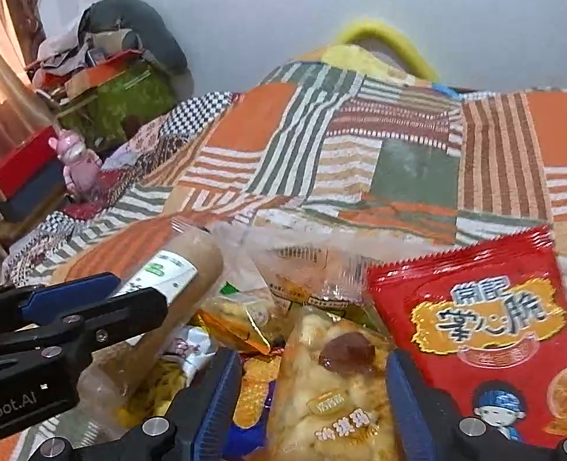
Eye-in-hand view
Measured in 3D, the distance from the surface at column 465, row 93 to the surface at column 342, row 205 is 509 millimetres.
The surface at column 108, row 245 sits 376 millimetres from the camera.
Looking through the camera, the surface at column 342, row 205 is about 424 millimetres away.
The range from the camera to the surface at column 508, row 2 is 950 millimetres.
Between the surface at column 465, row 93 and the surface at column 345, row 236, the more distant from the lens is the surface at column 465, row 93.
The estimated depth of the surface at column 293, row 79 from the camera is 668 millimetres.
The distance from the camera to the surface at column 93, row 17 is 1359 millimetres.
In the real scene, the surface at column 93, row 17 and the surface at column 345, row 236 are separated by 1781 millimetres, point to point.
